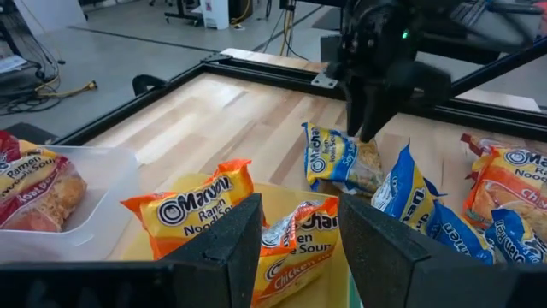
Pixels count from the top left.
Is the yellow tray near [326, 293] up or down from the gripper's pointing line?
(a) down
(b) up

(a)

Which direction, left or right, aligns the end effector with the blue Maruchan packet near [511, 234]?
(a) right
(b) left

(a)

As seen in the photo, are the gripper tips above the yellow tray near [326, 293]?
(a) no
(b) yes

(b)

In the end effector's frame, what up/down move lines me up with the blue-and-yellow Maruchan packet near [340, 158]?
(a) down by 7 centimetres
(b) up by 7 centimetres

(a)

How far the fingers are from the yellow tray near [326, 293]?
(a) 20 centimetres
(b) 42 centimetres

(a)

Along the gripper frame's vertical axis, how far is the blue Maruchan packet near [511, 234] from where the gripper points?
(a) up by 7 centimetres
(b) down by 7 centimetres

(b)

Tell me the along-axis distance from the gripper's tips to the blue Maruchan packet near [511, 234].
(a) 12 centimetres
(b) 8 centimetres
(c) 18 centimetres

(b)

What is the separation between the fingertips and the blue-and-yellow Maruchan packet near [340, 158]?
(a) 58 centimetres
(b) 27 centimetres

(b)

